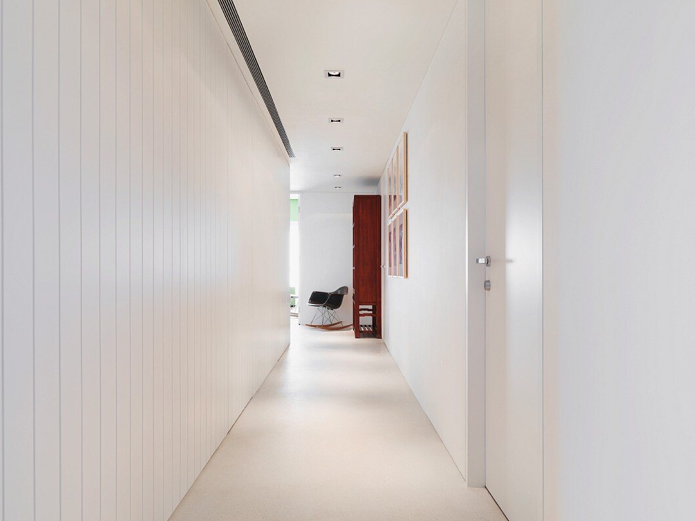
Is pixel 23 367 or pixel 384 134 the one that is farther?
pixel 384 134

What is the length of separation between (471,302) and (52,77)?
210 cm

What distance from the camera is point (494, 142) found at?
262 centimetres

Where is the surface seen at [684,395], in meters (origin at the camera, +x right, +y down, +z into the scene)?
(0.70, 0.28, 1.11)

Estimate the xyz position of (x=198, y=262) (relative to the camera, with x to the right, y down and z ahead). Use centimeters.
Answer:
(-81, 1, 290)

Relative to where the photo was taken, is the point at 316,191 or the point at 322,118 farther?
the point at 316,191

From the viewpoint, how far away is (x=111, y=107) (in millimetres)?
1745

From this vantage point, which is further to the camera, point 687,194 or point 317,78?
point 317,78

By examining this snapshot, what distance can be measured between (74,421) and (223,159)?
2308mm

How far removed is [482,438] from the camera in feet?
9.08

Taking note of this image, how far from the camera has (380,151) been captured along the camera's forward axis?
23.6 feet

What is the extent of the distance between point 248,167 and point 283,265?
3.05m

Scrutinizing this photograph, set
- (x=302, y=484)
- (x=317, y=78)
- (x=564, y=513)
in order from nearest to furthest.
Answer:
(x=564, y=513), (x=302, y=484), (x=317, y=78)

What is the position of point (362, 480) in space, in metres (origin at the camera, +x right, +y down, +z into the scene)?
(0.08, 1.16, 2.80)

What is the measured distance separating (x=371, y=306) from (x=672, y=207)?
945cm

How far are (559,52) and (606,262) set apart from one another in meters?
0.76

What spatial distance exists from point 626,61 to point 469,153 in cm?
149

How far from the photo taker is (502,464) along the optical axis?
2468 mm

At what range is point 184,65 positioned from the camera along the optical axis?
262 cm

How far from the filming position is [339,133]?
6.28m

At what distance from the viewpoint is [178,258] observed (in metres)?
2.52

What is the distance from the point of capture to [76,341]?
1.51 m

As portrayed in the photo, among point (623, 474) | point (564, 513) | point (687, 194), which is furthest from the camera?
point (564, 513)
